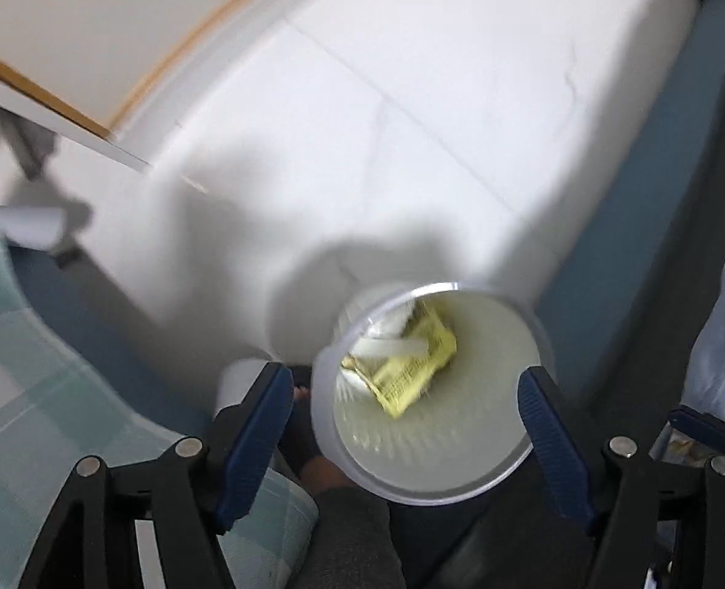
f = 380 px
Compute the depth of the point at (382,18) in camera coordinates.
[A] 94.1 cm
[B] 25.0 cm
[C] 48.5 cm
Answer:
C
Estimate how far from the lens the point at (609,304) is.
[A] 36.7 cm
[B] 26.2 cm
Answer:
A
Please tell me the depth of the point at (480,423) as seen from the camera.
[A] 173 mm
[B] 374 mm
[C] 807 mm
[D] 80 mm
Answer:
B
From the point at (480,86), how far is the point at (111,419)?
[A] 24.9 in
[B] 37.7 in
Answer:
A
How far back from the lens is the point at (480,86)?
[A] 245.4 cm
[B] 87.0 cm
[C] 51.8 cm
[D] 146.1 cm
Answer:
C
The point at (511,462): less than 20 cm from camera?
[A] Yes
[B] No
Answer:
B
